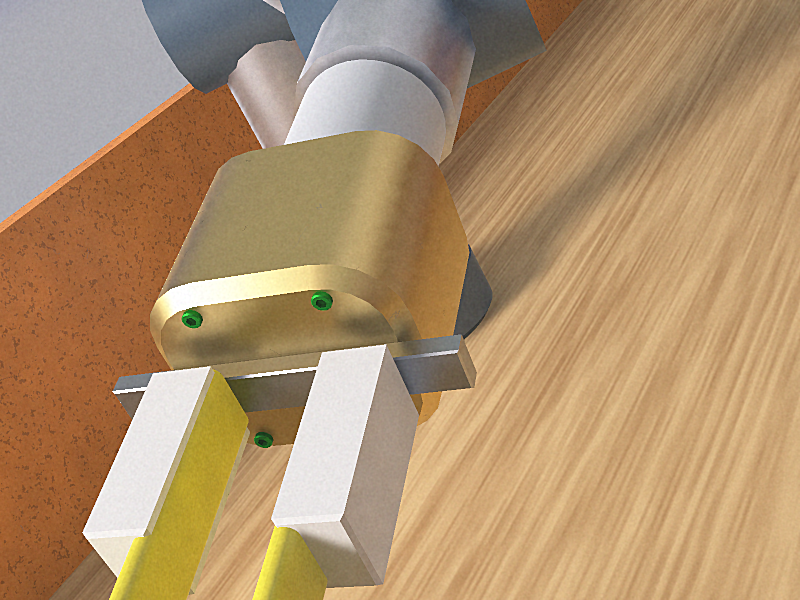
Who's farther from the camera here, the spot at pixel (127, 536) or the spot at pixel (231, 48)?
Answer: the spot at pixel (231, 48)
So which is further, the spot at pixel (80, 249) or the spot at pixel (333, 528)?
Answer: the spot at pixel (80, 249)
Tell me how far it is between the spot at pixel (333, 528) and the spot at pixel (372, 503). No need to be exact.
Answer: approx. 15 mm
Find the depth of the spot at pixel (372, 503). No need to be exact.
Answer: approx. 250 mm
